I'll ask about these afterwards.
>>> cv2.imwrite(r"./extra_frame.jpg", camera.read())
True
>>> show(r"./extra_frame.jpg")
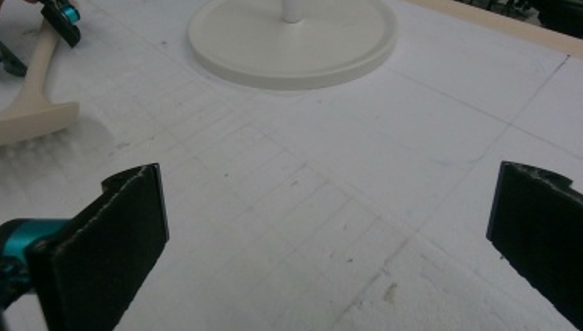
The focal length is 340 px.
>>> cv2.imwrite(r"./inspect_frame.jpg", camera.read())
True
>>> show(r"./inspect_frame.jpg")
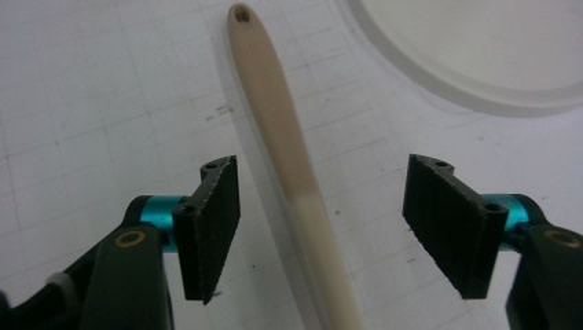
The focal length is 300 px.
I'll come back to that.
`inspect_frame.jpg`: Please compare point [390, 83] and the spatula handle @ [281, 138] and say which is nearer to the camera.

spatula handle @ [281, 138]

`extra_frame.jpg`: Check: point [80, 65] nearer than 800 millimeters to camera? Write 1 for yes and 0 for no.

1

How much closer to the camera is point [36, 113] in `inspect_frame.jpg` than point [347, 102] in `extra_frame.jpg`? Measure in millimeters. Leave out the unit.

109

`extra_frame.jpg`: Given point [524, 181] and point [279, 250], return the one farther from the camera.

point [279, 250]

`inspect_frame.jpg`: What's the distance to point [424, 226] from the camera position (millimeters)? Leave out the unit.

98

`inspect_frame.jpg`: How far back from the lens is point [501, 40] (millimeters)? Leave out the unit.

180

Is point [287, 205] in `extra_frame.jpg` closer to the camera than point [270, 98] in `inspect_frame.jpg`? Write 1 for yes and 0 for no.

0

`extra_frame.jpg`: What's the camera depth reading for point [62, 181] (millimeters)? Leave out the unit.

220

